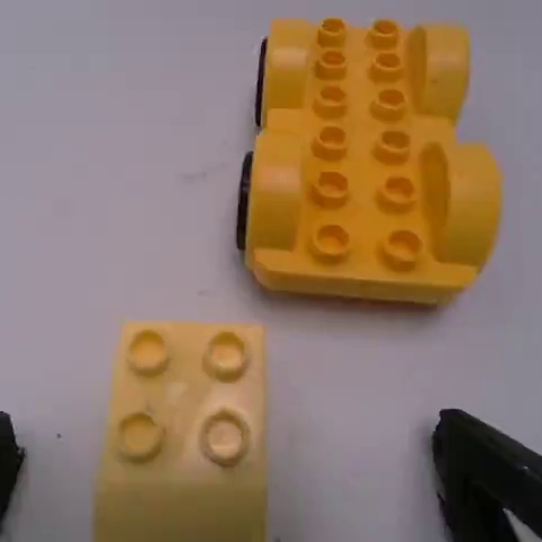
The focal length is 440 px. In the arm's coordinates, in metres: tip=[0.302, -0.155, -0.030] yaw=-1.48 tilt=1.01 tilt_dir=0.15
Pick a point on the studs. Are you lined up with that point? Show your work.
Studs: at (226, 437)
Going straight down, the gripper lands at: (227, 435)
Error right in the image ≈ 0.002 m
Error up in the image ≈ -0.004 m
Image right, in the arm's axes = (cos(yaw), sin(yaw)) = (cos(-1.48), sin(-1.48)) = (0.091, -0.996)
Image up, in the arm's axes = (-sin(yaw), cos(yaw)) = (0.996, 0.091)
Move = error right * image right + error up * image up = 0.002 * (0.091, -0.996) + (-0.004) * (0.996, 0.091) = (-0.004, -0.002) m
New position = tip + move = (0.302, -0.155) + (-0.004, -0.002) = (0.298, -0.157) m
Length of the move = sqrt((-0.004)^2 + (-0.002)^2) = 0.004 m
Lined up (within 0.02 m)? 0.004 < 0.02, so yes
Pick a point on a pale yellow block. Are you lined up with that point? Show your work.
Pale yellow block: at (183, 501)
Going straight down, the gripper lands at: (227, 435)
Error right in the image ≈ -0.005 m
Error up in the image ≈ -0.015 m
Image right, in the arm's axes = (cos(yaw), sin(yaw)) = (cos(-1.48), sin(-1.48)) = (0.091, -0.996)
Image up, in the arm's axes = (-sin(yaw), cos(yaw)) = (0.996, 0.091)
Move = error right * image right + error up * image up = -0.005 * (0.091, -0.996) + (-0.015) * (0.996, 0.091) = (-0.015, 0.004) m
New position = tip + move = (0.302, -0.155) + (-0.015, 0.004) = (0.287, -0.151) m
Length of the move = sqrt((-0.015)^2 + 0.004^2) = 0.016 m
Lined up (within 0.02 m)? 0.016 < 0.02, so yes
